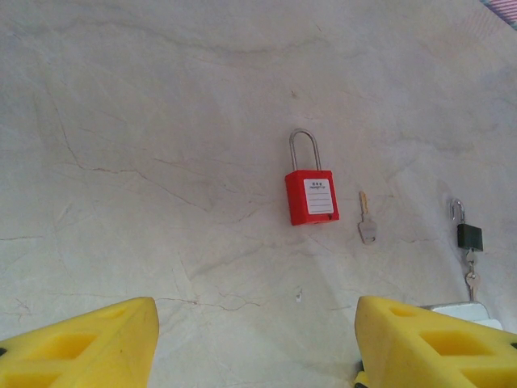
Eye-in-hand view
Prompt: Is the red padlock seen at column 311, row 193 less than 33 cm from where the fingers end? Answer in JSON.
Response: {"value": true}

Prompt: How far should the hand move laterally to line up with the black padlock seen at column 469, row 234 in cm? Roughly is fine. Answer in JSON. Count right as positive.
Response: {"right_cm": 26}

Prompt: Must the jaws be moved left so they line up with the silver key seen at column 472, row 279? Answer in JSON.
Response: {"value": false}

